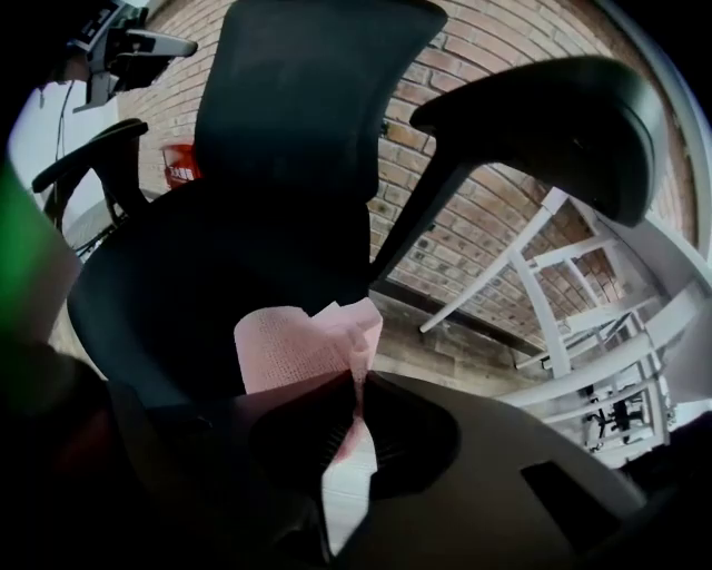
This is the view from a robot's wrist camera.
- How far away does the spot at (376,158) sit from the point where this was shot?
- 29.6 cm
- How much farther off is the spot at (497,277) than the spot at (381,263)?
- 28.7 cm
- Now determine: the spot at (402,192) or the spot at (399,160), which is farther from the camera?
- the spot at (402,192)
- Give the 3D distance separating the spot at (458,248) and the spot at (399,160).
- 33.5 cm
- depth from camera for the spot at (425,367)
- 58.1 cm
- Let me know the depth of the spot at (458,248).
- 50.7 cm
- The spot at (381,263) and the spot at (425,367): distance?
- 54.7 cm
